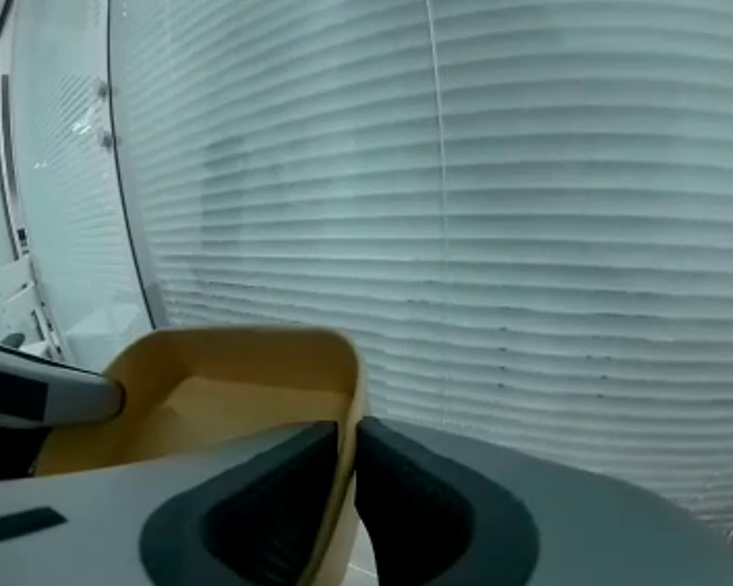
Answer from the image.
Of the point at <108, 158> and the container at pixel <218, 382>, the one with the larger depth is the point at <108, 158>.
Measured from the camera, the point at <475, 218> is 26.6 cm away.
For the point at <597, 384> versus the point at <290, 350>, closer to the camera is the point at <290, 350>.
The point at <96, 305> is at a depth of 67.9 cm.
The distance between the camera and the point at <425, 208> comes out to 28.1 cm.
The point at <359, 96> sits 26.5 cm from the camera.
